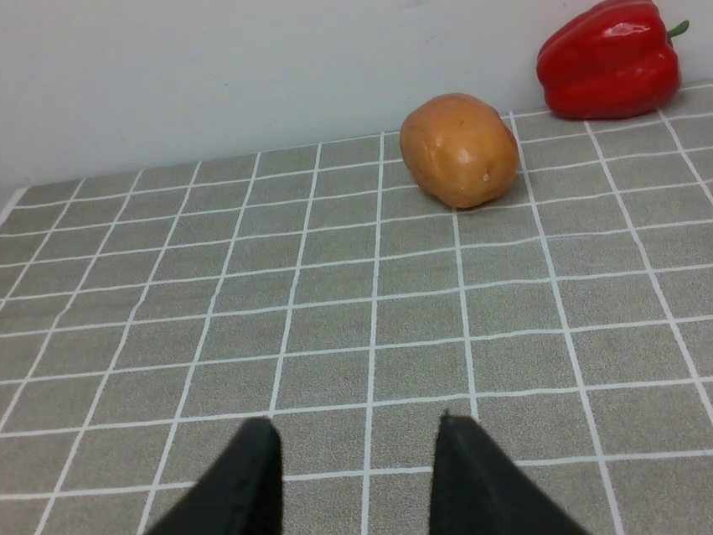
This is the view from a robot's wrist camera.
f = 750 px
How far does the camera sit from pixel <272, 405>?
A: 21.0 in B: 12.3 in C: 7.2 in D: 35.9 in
B
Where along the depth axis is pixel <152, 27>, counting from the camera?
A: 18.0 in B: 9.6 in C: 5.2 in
A
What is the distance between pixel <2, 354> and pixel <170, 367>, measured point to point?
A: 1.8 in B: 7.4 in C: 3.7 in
C
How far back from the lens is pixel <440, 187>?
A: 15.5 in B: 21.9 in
A
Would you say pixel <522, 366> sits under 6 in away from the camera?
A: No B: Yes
A
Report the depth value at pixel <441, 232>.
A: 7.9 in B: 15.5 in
B
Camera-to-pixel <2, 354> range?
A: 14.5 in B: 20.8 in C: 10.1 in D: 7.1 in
A
